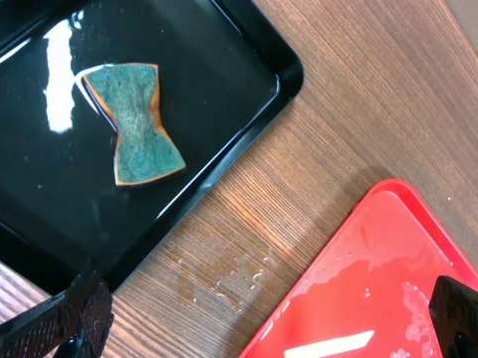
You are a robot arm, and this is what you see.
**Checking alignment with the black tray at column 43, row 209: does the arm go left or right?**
left

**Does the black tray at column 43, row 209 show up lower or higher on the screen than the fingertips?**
higher

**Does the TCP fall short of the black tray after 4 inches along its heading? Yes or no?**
yes

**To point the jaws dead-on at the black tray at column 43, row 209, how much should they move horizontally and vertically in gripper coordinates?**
7.0 inches left and 2.3 inches down

